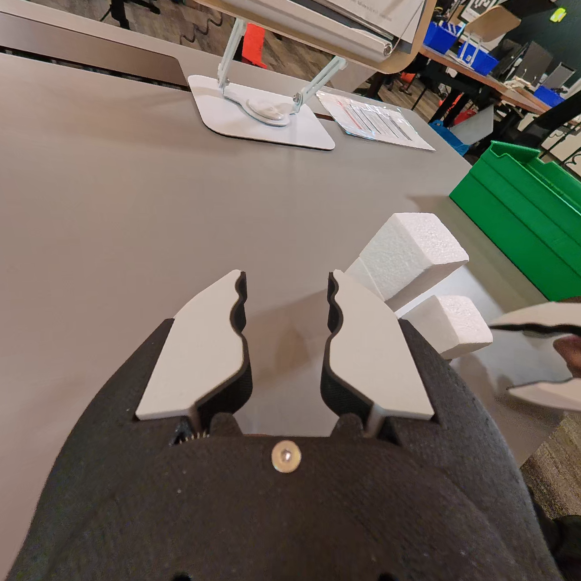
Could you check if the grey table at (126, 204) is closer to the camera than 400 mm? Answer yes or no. Yes.
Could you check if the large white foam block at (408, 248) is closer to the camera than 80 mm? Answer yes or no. No.
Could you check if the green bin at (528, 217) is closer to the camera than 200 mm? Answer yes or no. No.
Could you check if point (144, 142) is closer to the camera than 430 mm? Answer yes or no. Yes.
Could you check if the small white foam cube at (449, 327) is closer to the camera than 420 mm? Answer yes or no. Yes.
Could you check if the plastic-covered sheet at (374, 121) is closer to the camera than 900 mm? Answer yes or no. Yes.
